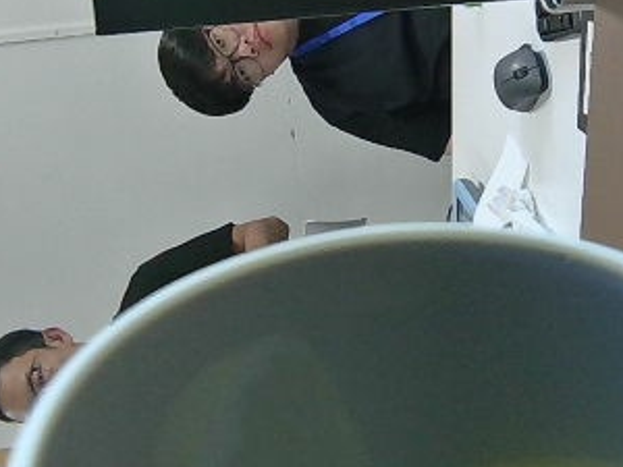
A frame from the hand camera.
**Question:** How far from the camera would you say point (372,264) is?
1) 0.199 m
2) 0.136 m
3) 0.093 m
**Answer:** 2)

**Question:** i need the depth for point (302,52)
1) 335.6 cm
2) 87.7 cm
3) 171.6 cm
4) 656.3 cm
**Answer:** 3)

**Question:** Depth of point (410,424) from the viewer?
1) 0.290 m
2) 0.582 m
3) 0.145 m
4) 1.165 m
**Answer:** 3)

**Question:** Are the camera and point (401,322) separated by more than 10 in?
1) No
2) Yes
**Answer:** 1)

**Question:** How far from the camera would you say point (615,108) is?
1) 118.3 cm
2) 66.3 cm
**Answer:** 2)

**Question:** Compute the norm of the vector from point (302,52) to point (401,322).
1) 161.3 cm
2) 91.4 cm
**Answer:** 1)

